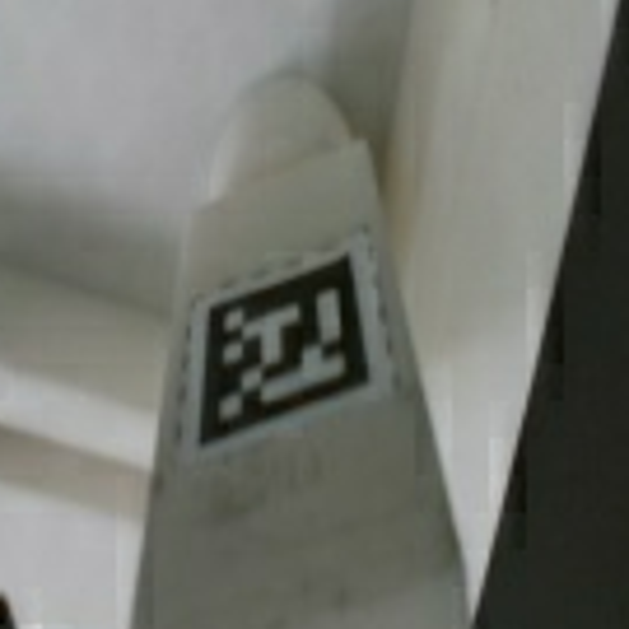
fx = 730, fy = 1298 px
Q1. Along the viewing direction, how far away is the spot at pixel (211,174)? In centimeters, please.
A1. 14.9 centimeters

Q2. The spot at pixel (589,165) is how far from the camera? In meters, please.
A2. 0.163 meters

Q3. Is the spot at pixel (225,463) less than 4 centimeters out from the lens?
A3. no

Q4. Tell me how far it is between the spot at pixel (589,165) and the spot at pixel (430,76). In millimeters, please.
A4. 51 millimeters

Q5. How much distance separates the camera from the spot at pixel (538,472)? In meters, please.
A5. 0.179 meters

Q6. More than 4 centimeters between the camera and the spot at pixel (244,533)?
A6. yes

